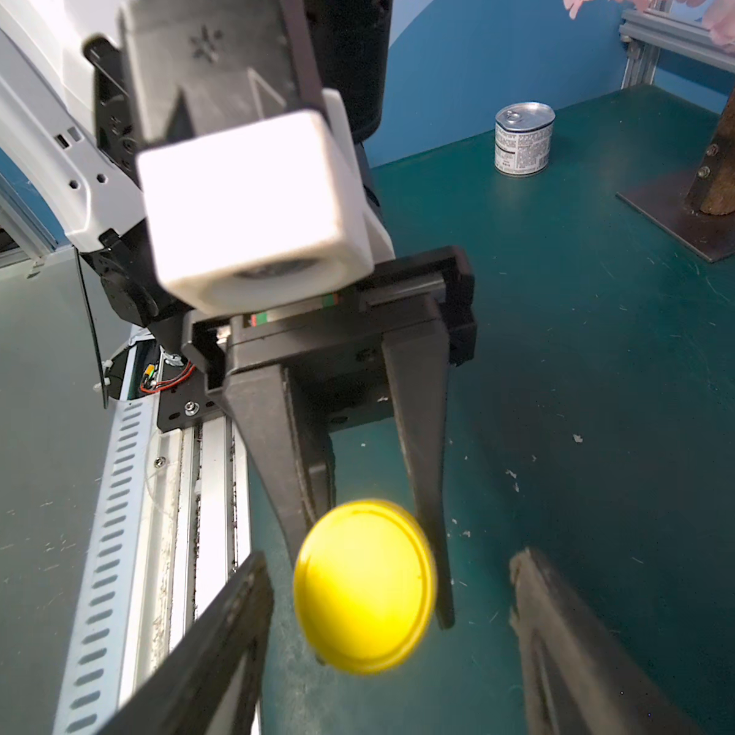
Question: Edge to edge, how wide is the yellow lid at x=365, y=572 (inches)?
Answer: The span of the yellow lid at x=365, y=572 from edge to edge is 1.3 inches.

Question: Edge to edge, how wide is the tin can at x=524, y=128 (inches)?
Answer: The span of the tin can at x=524, y=128 from edge to edge is 2.8 inches.

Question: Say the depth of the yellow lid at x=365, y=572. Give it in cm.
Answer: From the viewpoint of this photo, the yellow lid at x=365, y=572 is 9.4 centimeters away.

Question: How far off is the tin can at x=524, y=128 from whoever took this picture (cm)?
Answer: In camera coordinates, the tin can at x=524, y=128 has a depth of 53.9 centimeters.

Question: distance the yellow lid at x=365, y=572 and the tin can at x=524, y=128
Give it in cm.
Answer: Taking depth into account, the yellow lid at x=365, y=572 and the tin can at x=524, y=128 are 57.5 centimeters apart.

